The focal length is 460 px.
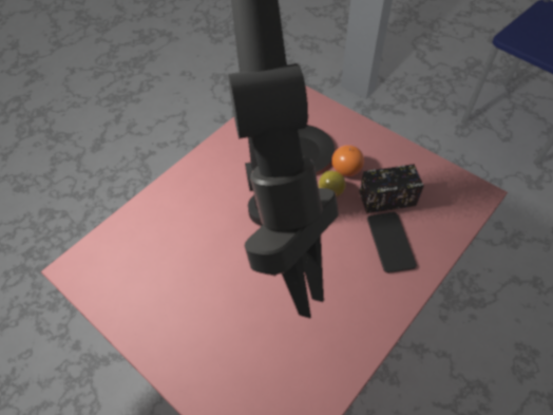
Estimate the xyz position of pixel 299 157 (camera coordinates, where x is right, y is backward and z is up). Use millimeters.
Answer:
(23, -468, 49)

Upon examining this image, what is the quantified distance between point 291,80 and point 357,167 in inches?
27.30

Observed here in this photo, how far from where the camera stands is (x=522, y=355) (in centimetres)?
165.5

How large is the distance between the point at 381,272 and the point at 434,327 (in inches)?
34.31

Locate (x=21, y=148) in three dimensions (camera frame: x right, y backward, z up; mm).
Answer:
(-1277, -2302, 295)

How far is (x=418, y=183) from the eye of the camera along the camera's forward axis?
1.028m

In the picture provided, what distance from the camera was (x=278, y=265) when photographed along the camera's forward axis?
0.465 m

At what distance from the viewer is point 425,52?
8.715 ft

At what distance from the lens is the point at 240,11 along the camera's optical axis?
45.5 centimetres

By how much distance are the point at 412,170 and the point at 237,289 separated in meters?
0.467

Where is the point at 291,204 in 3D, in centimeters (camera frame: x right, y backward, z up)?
(1.5, -46.8, 0.3)

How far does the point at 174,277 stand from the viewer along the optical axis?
3.251 feet

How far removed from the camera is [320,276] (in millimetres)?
558

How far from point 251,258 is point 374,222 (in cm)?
63.0

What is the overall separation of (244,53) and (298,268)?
23.0cm

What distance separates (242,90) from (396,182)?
2.223ft

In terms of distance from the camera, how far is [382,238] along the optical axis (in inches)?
40.48

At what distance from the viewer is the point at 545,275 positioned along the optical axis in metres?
1.837
